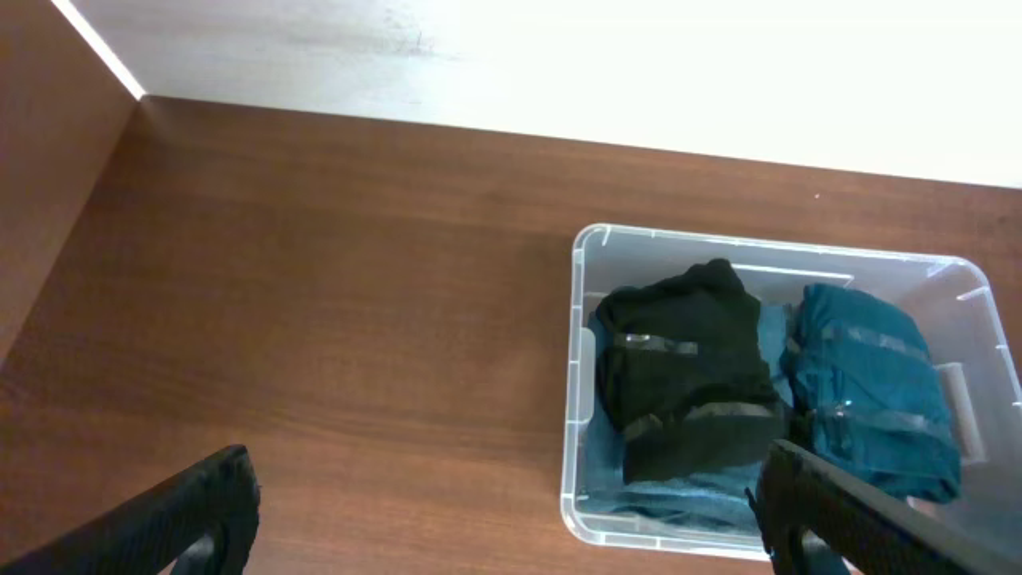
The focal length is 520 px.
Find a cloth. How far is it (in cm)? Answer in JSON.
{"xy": [864, 374], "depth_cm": 47.4}
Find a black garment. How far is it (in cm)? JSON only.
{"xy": [679, 364], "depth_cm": 45.6}
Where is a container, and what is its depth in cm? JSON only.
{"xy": [934, 286], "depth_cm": 51.9}
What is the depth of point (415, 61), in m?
0.61
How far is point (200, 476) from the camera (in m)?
0.08
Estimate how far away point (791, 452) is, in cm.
8.6
